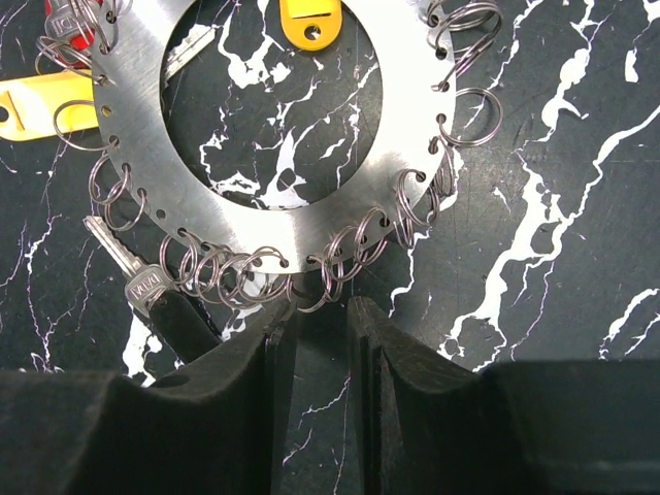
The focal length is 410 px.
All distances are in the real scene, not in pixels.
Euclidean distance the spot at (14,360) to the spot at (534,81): 0.265 meters.
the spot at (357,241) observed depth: 0.167 meters.
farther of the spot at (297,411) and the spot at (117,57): The spot at (297,411).
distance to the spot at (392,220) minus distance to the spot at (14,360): -0.035 meters.
